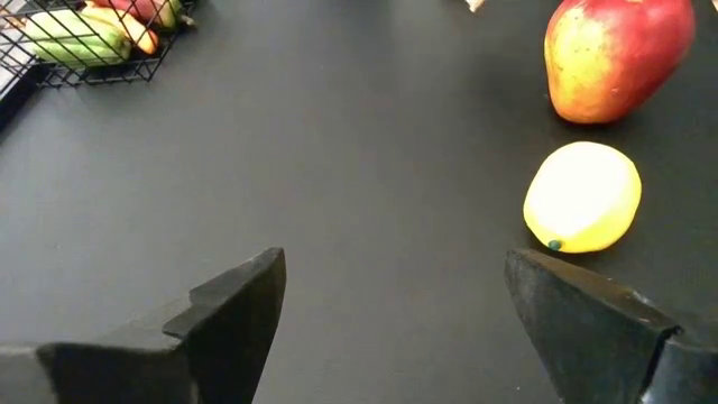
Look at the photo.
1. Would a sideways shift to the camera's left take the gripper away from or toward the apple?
Away from.
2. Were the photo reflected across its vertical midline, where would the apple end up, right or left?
Left.
